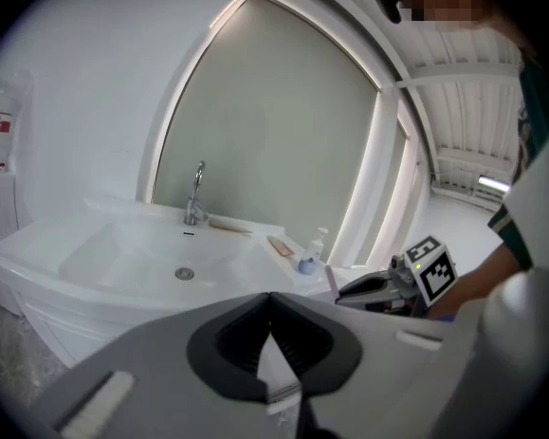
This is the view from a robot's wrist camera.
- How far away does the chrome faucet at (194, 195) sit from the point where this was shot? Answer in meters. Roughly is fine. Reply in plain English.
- The depth of the chrome faucet at (194, 195) is 0.51 meters.
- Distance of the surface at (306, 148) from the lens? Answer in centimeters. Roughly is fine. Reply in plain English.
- From the lens, the surface at (306, 148) is about 93 centimeters away.
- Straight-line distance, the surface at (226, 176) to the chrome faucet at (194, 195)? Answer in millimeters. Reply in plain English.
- The actual distance between the surface at (226, 176) and the chrome faucet at (194, 195) is close to 278 millimeters.
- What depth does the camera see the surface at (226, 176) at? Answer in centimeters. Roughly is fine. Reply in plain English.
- The depth of the surface at (226, 176) is 75 centimeters.
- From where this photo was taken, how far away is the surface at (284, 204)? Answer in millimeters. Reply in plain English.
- The surface at (284, 204) appears at a camera distance of 978 millimeters.
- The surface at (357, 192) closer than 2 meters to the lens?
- yes
